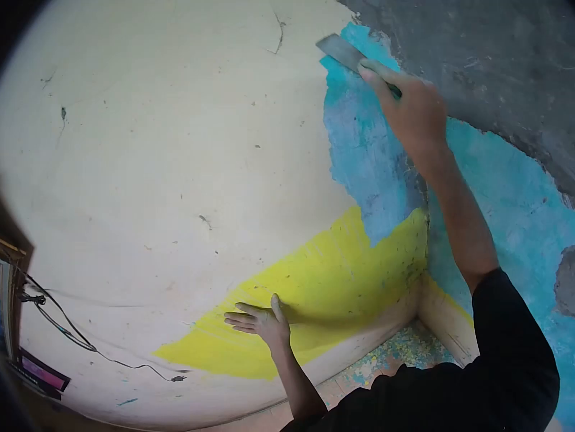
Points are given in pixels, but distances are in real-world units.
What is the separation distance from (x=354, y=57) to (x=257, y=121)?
0.521 feet

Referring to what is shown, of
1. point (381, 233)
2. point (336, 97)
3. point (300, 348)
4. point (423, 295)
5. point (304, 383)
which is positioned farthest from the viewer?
point (423, 295)

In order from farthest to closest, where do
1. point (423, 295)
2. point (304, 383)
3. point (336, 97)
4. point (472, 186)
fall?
point (423, 295), point (304, 383), point (472, 186), point (336, 97)

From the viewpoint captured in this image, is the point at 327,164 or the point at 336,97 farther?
the point at 327,164

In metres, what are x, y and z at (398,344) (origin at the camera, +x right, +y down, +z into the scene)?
(0.747, 0.893, 1.200)

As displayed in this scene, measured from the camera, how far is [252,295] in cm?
46.0

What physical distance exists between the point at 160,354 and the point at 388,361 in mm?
1405

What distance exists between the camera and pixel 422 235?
603 mm

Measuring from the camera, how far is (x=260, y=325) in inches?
18.97

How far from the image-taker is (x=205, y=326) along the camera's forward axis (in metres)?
0.461

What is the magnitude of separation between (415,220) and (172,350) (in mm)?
764

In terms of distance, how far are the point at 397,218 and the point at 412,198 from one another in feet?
0.212

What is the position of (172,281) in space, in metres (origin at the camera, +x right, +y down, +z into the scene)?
(-0.210, 0.116, 0.350)

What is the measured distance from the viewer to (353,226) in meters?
0.462

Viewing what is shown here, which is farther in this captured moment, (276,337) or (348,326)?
(348,326)

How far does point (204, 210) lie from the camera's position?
0.317 meters

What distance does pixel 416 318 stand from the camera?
4.037 ft

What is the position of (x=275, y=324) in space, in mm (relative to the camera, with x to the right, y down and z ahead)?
(-31, 248, 465)

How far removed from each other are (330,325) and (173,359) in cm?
53.8

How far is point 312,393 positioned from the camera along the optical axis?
15.86 inches

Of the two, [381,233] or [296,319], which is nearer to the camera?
[381,233]

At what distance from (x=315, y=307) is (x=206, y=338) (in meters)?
0.320

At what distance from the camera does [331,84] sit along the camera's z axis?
10.94 inches
